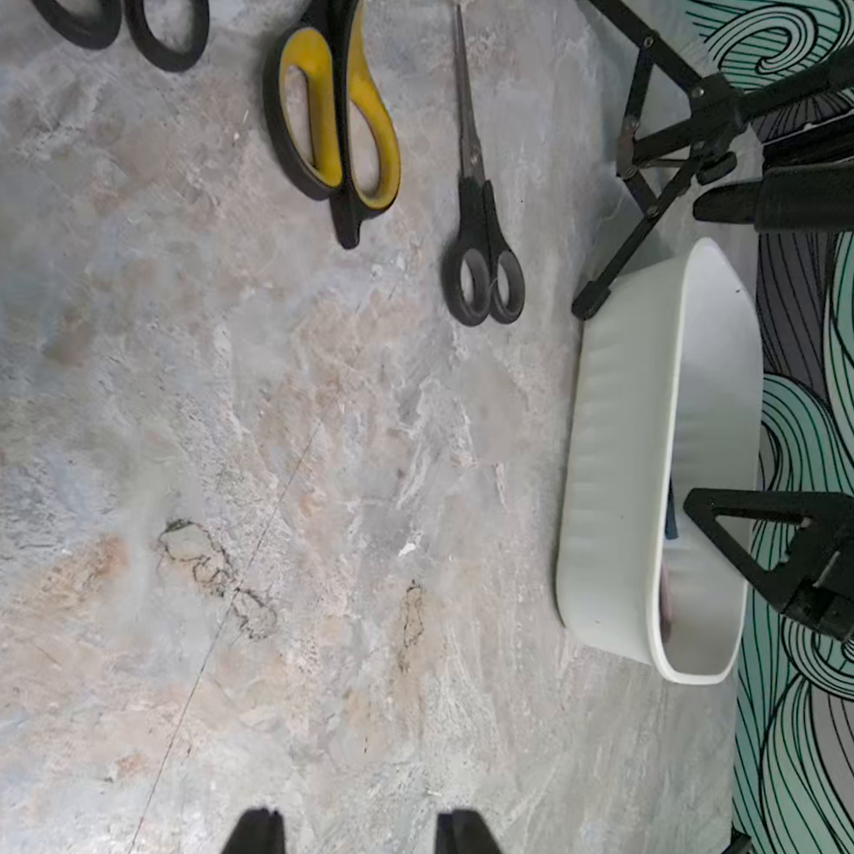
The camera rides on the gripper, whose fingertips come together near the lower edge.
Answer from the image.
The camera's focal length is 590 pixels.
Prompt: offset fingertips→the large black scissors located at [88, 29], gripper frame, all three axes
In meters, please.
Response: 0.078 m left, 0.127 m up and 0.147 m forward

Prompt: Fingertips to the black-handled scissors located at [479, 254], what's the distance in meters?
Response: 0.262 m

Prompt: Give the horizontal offset in the image from the fingertips to the yellow-handled scissors located at [322, 47]. In meters, please.
Response: 0.014 m left

Prompt: Please estimate how far the yellow-handled scissors located at [322, 47] lies ahead of the gripper tips along its pointing axis. In meters, please.
Response: 0.205 m

Prompt: Is the yellow-handled scissors located at [322, 47] higher or lower than the gripper's aim point in the wrist camera, and by what distance in meters?
Response: 0.132 m up

